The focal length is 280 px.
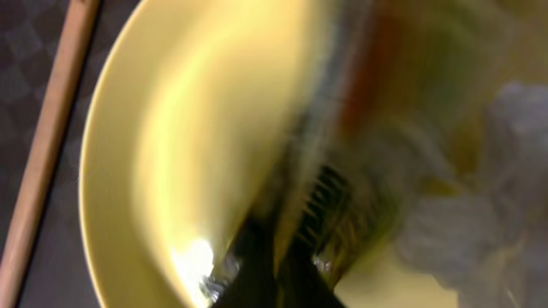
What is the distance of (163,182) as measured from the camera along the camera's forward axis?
10.2cm

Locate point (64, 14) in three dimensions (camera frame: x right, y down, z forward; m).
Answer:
(-0.080, -0.054, 0.107)

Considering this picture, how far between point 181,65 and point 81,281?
0.09m

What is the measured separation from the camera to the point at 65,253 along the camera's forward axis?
10.9 centimetres

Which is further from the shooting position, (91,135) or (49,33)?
(49,33)

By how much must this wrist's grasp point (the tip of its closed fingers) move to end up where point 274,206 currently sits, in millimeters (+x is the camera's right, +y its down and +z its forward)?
(1, -15, 5)

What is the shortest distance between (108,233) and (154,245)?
1.6 cm

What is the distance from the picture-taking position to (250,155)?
3.99 inches

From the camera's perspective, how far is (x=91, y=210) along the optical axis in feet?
0.29

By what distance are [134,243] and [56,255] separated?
40 mm

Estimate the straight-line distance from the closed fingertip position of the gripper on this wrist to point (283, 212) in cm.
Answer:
1.5

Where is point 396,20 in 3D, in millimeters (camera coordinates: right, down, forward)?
(43, -46, 96)

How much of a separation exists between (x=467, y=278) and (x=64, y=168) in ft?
0.51

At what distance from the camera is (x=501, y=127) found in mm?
93

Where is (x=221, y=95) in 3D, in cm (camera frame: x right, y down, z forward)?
(-1.8, -2.1, 10.1)

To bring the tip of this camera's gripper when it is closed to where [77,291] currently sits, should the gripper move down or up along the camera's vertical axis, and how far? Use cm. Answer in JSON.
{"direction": "down", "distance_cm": 2.0}

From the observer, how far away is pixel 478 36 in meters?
0.09

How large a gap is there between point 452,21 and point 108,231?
0.14 m

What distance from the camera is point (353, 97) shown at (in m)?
0.10

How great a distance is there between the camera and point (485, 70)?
9.4 centimetres

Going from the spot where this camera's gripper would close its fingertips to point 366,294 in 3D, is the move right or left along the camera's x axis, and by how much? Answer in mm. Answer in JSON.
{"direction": "right", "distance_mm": 35}

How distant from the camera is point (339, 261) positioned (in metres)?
0.10

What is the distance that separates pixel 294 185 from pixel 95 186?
6.6cm
